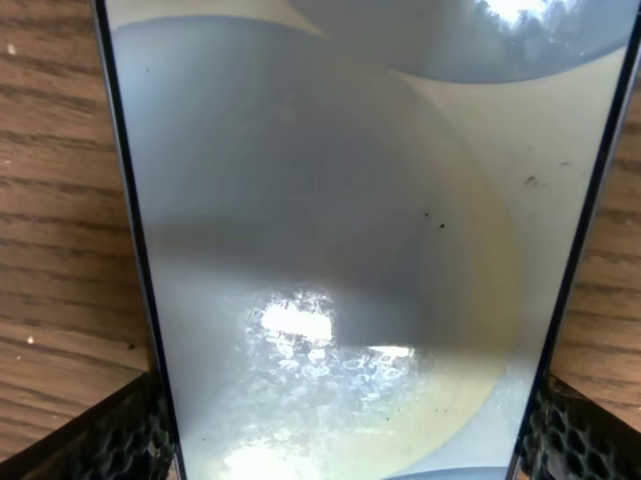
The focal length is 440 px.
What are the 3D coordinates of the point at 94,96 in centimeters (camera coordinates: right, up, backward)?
(-3.7, 2.4, -7.4)

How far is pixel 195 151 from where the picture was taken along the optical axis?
72 mm

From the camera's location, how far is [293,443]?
0.092m

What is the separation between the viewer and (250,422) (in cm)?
9.1

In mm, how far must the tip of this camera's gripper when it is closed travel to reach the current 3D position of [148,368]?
44

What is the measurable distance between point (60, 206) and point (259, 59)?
4.7 centimetres

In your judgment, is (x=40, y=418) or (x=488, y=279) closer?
(x=488, y=279)

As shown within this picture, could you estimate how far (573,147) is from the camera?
6.6cm

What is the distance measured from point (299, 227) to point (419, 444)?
53 millimetres

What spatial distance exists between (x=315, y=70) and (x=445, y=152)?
0.077 feet

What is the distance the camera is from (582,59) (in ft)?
0.198

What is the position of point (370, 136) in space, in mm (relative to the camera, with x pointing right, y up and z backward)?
(8, 16, -67)

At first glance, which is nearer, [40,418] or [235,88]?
[235,88]

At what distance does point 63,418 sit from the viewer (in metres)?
0.106

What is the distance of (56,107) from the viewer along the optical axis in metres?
0.075

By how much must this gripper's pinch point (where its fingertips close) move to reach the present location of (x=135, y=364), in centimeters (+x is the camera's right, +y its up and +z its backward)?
(-4.7, 0.7, -0.3)

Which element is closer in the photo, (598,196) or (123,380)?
(598,196)

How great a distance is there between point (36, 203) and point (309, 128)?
0.054 m

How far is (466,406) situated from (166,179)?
0.232ft

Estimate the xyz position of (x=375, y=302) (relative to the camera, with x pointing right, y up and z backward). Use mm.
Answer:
(10, -11, -78)

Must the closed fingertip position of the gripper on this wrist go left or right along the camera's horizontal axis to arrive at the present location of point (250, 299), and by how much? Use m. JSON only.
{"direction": "left", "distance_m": 0.019}

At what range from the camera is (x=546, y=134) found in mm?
65

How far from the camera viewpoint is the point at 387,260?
0.245ft
